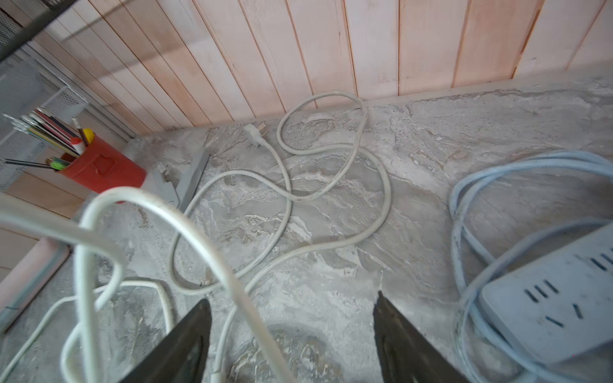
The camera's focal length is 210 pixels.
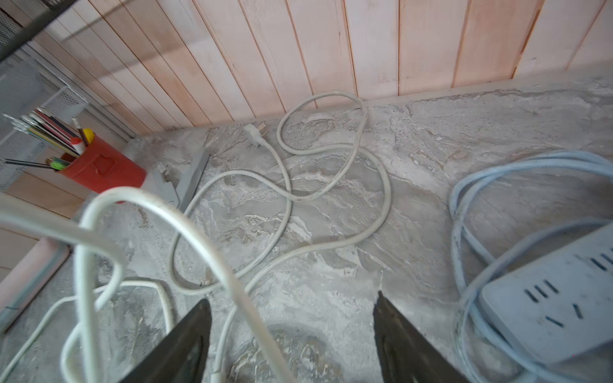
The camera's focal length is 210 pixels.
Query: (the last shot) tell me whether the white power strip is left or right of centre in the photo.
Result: Right.
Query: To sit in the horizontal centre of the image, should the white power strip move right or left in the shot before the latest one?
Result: Left.
